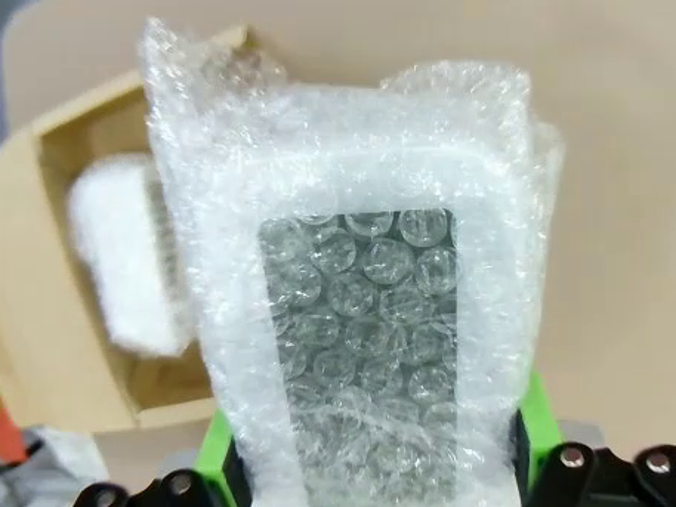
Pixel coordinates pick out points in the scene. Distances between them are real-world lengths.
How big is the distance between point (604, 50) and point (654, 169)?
106 millimetres

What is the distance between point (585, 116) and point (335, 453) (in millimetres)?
366

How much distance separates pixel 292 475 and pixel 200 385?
0.992 feet

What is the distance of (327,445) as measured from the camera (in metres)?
0.12

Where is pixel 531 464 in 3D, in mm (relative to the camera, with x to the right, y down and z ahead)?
(40, 45, 102)

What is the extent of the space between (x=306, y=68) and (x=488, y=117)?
1.071 ft

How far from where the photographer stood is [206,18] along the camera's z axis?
15.84 inches

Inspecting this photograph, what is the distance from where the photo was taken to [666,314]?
40.6 cm

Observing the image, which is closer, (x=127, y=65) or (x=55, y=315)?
(x=55, y=315)

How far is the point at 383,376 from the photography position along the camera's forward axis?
0.11 metres

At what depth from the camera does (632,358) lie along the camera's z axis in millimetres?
416

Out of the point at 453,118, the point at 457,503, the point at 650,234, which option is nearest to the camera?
the point at 453,118

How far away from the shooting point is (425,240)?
102 mm

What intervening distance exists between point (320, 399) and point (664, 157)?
1.312ft

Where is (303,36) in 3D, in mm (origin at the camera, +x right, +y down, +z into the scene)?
(-28, -170, 398)

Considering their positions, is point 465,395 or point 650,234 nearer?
point 465,395

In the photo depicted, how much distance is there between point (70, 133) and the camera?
0.38 meters

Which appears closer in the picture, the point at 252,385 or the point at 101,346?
the point at 252,385

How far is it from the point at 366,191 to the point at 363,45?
1.086 ft

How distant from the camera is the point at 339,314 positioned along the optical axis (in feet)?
0.36

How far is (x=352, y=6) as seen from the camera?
39.0cm

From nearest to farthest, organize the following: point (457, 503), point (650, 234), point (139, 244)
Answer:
point (457, 503), point (139, 244), point (650, 234)

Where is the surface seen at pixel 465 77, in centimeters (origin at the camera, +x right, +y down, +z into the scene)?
(2.8, -4.0, 11.4)
